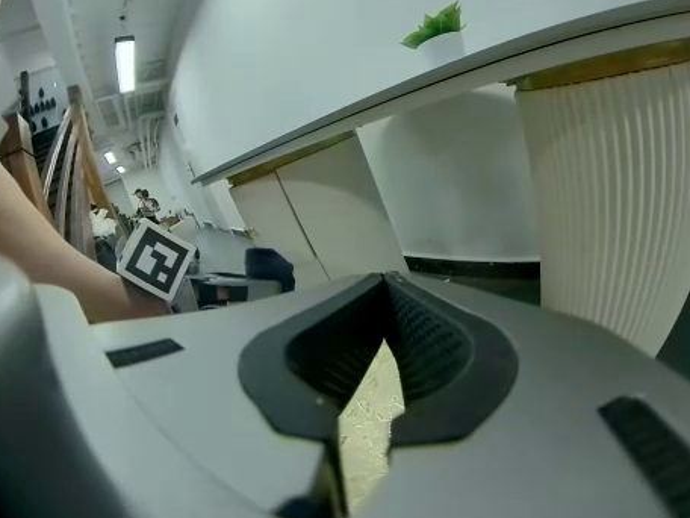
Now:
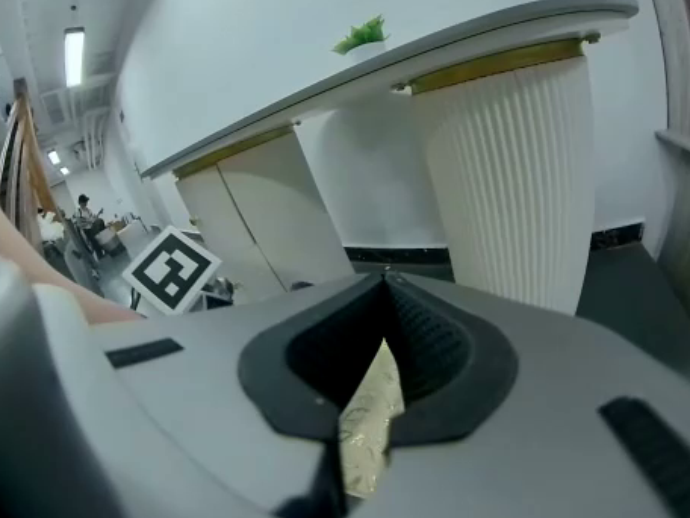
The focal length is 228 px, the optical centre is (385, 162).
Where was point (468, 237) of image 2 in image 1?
[578, 266]
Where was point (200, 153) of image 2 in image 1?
[258, 161]
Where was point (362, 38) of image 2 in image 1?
[436, 28]
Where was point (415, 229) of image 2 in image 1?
[481, 241]
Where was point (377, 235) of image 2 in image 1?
[439, 246]
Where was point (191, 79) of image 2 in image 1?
[244, 82]
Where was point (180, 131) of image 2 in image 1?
[235, 133]
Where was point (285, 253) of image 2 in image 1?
[346, 268]
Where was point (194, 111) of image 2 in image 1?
[248, 113]
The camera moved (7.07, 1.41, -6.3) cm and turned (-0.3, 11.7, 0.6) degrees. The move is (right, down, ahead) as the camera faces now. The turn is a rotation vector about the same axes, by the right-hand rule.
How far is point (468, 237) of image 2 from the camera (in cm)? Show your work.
Same point in image 1: (578, 266)
Lens distortion: too large to triangulate
Estimated depth ≈ 34.5 cm
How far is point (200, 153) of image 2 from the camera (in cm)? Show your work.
Same point in image 1: (258, 161)
Lens distortion: too large to triangulate
Estimated depth ≈ 36.5 cm
